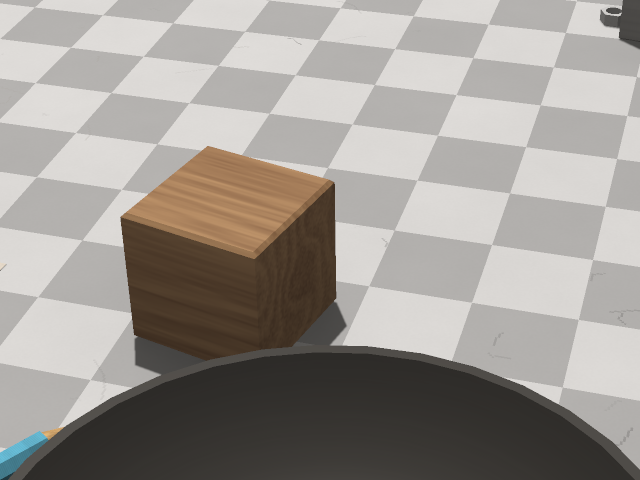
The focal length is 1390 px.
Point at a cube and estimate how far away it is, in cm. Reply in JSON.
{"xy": [230, 256], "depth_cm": 37.5}
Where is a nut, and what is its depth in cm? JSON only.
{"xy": [611, 16], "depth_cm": 58.0}
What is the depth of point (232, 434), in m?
0.349
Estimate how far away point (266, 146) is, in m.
0.505
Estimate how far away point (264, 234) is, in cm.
37.8
